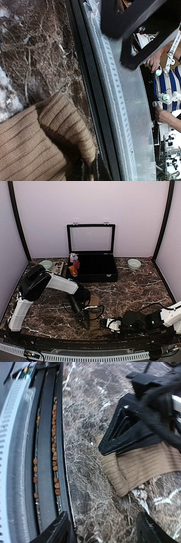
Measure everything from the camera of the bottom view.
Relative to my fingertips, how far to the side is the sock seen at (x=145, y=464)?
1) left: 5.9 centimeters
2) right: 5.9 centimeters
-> 2) right: 5.9 centimeters
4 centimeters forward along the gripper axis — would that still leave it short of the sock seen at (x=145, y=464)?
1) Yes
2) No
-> 1) Yes
